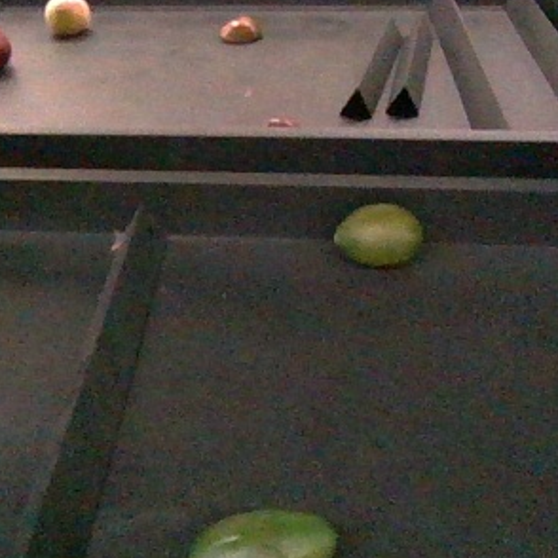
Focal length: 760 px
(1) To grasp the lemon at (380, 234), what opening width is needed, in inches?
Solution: 3.6 in
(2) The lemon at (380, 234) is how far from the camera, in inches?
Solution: 30.9 in
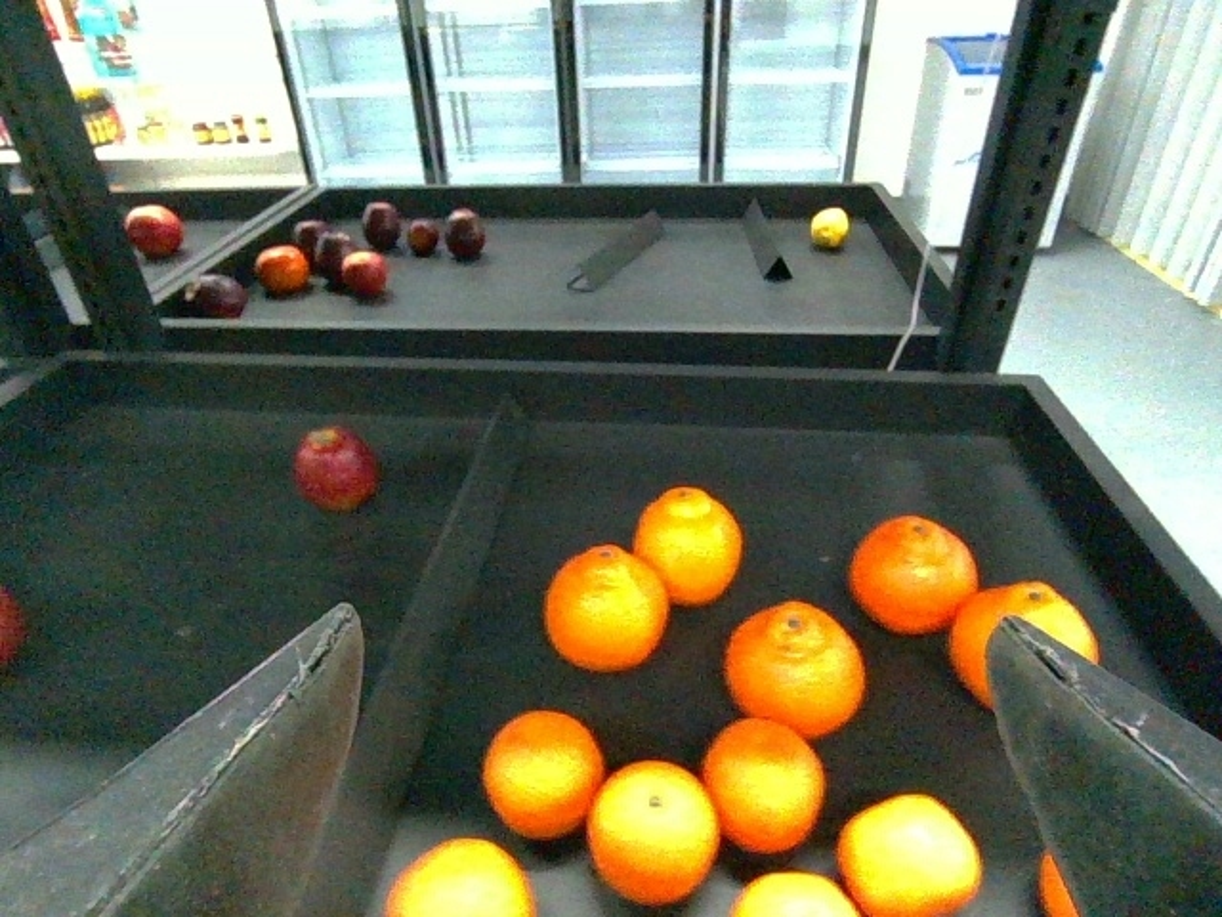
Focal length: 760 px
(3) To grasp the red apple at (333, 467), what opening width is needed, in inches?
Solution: 3.1 in
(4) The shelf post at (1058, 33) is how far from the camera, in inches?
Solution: 26.1 in
